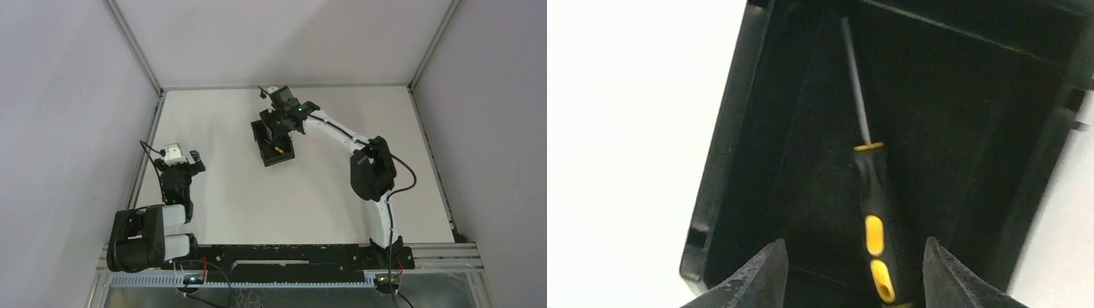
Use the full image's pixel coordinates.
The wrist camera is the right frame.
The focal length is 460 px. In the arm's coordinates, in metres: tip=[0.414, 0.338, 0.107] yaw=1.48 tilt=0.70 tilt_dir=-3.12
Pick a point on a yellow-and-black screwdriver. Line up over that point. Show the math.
Yellow-and-black screwdriver: at (876, 232)
Where the gripper would land: (869, 203)
Error right in the image ≈ 0.004 m
Error up in the image ≈ -0.014 m
Image right, in the arm's axes = (cos(yaw), sin(yaw)) = (cos(1.48), sin(1.48)) = (0.091, 0.996)
Image up, in the arm's axes = (-sin(yaw), cos(yaw)) = (-0.996, 0.091)
Move = error right × image right + error up × image up = 0.004 × (0.091, 0.996) + (-0.014) × (-0.996, 0.091) = (0.014, 0.003) m
Target = tip + move = (0.414, 0.338) + (0.014, 0.003) = (0.428, 0.341) m
Distance to move = √(0.014² + 0.003²) = 0.014 m
Lined up before moving (within 0.02 m)? 0.014 < 0.02, so yes
